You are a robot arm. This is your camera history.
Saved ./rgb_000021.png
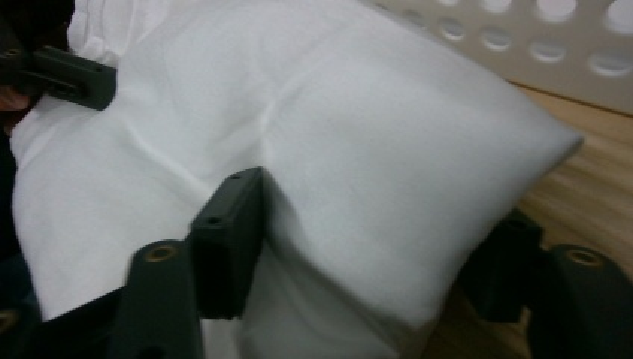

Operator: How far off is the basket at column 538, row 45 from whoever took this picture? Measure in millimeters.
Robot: 93 mm
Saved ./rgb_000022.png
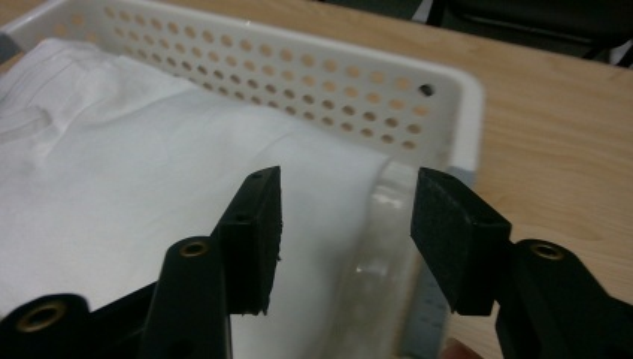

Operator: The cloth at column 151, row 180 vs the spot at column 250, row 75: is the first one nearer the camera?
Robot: yes
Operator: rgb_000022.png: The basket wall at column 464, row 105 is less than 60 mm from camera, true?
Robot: no
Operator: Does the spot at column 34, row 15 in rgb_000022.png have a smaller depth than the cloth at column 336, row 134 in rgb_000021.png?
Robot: no
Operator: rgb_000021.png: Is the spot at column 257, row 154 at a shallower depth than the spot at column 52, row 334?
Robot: no
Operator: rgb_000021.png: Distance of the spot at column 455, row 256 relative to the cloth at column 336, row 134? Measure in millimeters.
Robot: 44 mm
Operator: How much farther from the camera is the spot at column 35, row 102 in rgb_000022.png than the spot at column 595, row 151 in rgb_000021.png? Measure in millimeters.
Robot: 93 mm
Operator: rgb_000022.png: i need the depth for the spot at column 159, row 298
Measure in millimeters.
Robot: 52 mm
